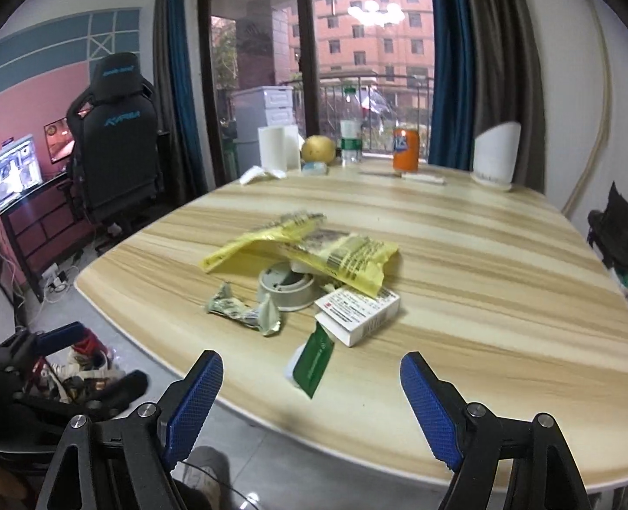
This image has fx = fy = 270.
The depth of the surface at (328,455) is 4.5 inches.
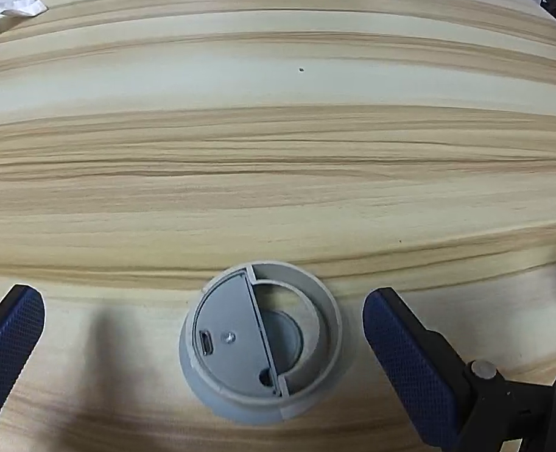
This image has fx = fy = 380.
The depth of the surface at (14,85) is 8.3 inches.
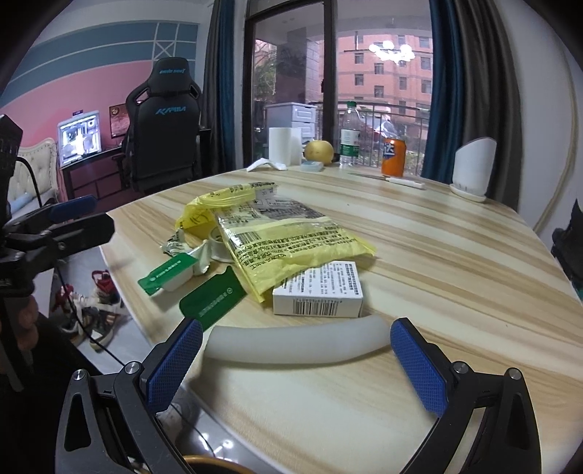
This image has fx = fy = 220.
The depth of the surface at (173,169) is 52.5 inches.
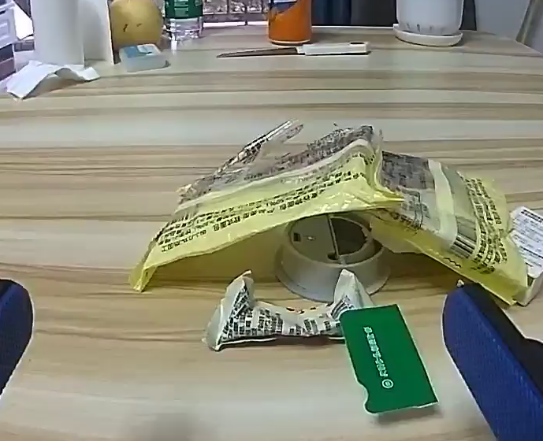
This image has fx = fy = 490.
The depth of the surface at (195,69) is 21.6 inches.
